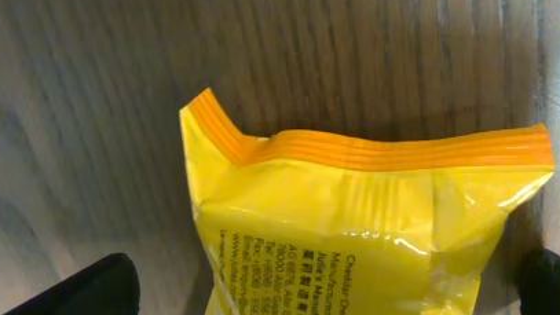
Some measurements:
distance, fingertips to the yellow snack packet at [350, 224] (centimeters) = 3.3
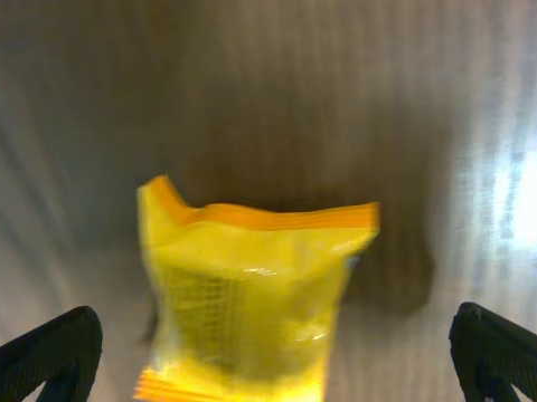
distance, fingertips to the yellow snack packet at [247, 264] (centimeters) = 2.1
